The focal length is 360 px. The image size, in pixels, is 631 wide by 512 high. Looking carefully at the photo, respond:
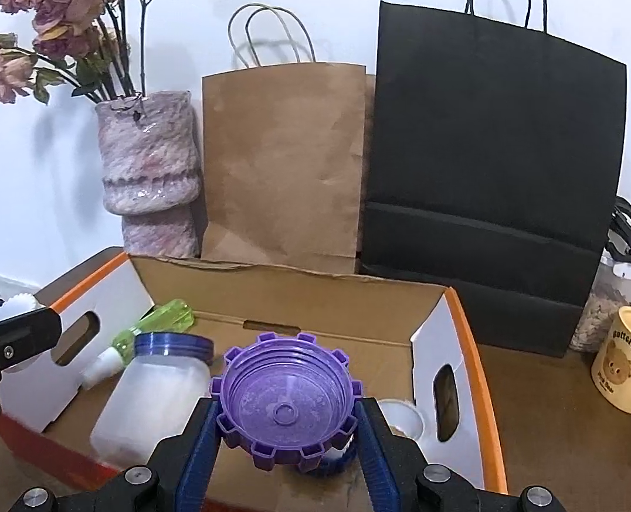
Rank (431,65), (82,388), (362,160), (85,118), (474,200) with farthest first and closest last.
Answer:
(85,118), (362,160), (474,200), (431,65), (82,388)

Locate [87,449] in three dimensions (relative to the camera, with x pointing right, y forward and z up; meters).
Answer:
(-0.162, 0.190, -0.132)

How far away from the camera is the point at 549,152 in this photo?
0.882 ft

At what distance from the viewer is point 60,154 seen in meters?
0.53

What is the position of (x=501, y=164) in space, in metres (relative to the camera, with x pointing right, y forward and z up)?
(0.167, 0.288, 0.087)

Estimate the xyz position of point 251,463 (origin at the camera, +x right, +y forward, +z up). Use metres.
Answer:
(-0.041, 0.204, -0.134)

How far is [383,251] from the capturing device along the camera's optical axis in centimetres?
34.4

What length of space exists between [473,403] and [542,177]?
21.9 cm

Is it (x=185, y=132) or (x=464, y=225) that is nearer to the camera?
(x=464, y=225)

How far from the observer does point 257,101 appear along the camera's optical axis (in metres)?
0.38

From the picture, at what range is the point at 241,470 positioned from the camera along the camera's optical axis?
7.78 inches

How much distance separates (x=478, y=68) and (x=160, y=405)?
14.29 inches

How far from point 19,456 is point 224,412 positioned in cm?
22.4

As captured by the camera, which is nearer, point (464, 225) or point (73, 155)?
point (464, 225)

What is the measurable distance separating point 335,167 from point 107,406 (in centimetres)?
30.6

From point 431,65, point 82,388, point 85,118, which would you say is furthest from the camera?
point 85,118

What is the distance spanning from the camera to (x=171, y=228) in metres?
0.43

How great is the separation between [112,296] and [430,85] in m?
0.35

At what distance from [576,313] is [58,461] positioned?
17.99 inches

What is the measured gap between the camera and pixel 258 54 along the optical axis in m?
0.40

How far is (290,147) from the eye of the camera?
378 mm

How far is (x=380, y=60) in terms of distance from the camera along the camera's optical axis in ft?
0.94

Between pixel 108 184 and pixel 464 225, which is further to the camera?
pixel 108 184
